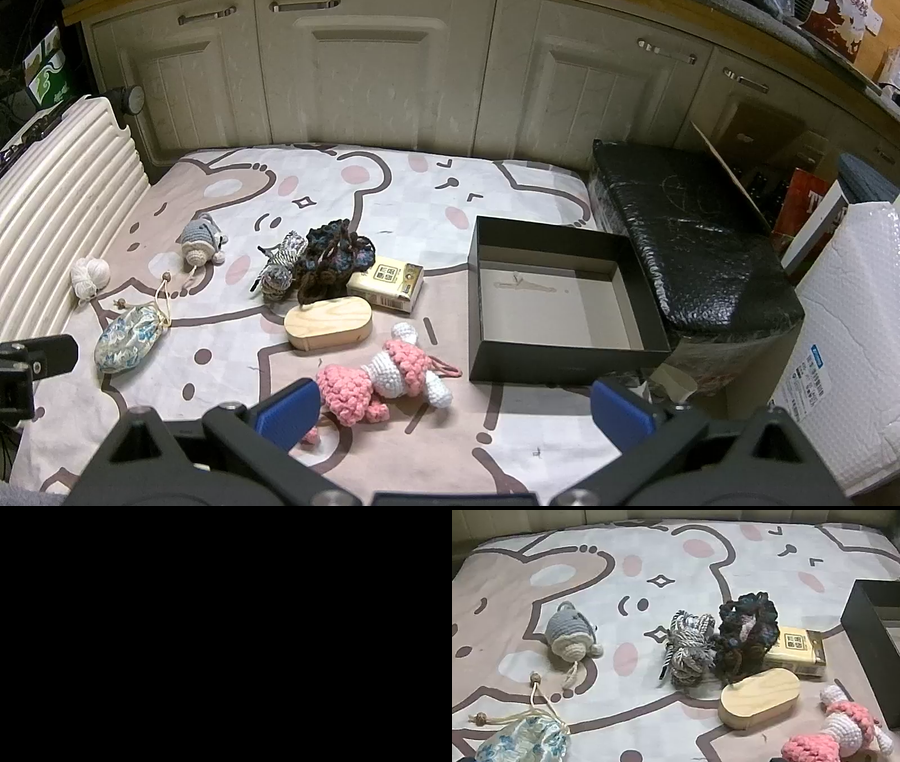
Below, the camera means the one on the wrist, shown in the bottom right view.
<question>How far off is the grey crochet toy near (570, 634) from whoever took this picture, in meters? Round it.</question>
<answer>approx. 0.46 m</answer>
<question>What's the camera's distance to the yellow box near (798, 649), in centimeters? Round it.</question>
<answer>approx. 45 cm</answer>
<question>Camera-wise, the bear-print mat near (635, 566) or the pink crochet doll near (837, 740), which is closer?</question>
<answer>the pink crochet doll</answer>
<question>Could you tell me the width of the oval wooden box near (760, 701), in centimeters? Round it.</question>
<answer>approx. 5 cm</answer>
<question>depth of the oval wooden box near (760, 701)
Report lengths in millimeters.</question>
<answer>approx. 408 mm</answer>
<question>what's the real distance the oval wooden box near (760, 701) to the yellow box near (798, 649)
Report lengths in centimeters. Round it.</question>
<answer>approx. 9 cm</answer>
